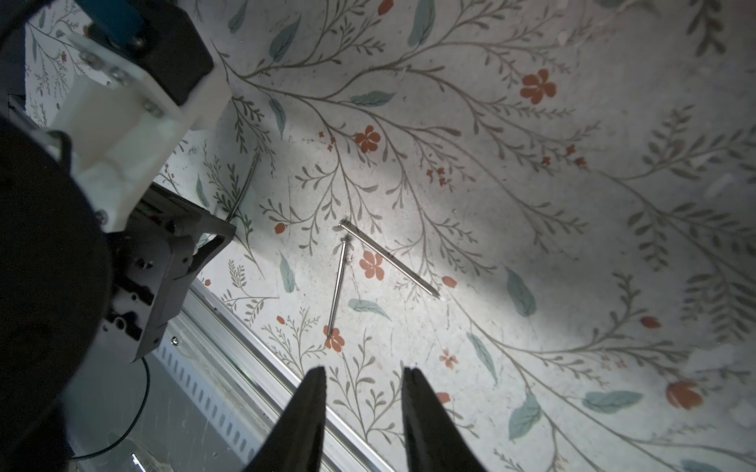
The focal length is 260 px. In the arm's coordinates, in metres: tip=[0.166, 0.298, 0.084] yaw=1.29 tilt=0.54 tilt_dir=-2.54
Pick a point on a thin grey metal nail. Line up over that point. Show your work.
Thin grey metal nail: at (345, 223)
Going straight down, the gripper lands at: (420, 304)
Gap right in the picture ≈ -0.050 m
Gap up in the picture ≈ 0.044 m
Picture right, in the arm's axes = (cos(yaw), sin(yaw)) = (cos(1.29), sin(1.29)) = (0.277, 0.961)
Picture up, in the arm's axes = (-sin(yaw), cos(yaw)) = (-0.961, 0.277)
Move = gap right × picture right + gap up × picture up = -0.050 × (0.277, 0.961) + 0.044 × (-0.961, 0.277) = (-0.056, -0.036) m
Goal = tip + move = (0.166, 0.298) + (-0.056, -0.036) = (0.110, 0.262) m
Distance to move = √((-0.056)² + (-0.036)²) = 0.067 m
Lined up already (within 0.02 m)? 0.067 ≥ 0.02, so no
